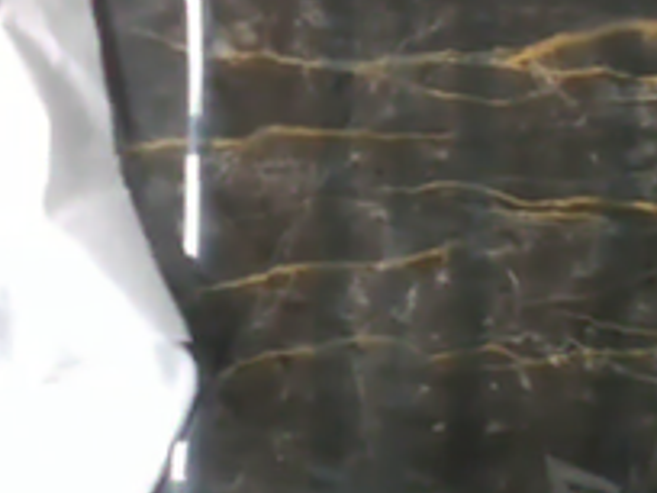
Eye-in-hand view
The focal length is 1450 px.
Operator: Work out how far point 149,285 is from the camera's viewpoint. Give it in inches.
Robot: approximately 15.7 inches
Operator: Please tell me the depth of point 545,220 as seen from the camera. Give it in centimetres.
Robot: approximately 38.5 centimetres
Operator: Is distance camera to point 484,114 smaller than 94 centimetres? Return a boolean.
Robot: true
